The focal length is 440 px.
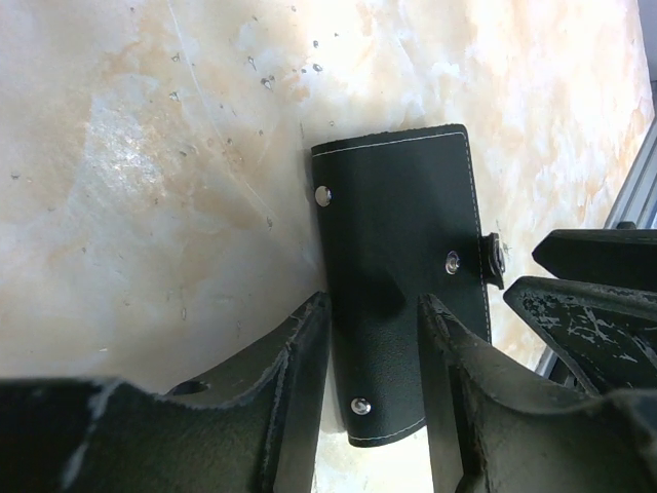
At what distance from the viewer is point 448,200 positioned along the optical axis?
168 millimetres

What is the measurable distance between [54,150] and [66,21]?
0.03 m

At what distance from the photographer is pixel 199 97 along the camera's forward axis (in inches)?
4.92

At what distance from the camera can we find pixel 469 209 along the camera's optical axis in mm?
177

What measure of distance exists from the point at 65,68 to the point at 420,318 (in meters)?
0.11

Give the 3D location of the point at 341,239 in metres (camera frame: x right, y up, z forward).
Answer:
(0.004, 0.002, 0.145)

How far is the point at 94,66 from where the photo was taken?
10.9 centimetres

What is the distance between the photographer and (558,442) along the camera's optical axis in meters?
0.04

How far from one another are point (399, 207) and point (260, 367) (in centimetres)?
8.4

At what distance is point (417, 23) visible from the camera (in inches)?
7.02

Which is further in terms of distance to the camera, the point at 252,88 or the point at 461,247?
the point at 461,247

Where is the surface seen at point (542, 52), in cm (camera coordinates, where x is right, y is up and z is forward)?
(12.5, 11.3, 24.6)

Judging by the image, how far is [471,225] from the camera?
0.584 feet

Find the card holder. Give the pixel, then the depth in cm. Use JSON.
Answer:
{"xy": [399, 258], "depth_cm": 15.4}

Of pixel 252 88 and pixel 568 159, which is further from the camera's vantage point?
pixel 568 159

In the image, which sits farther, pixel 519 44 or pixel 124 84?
pixel 519 44

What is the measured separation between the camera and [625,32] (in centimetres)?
33.1

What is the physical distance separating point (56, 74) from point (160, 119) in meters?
0.02
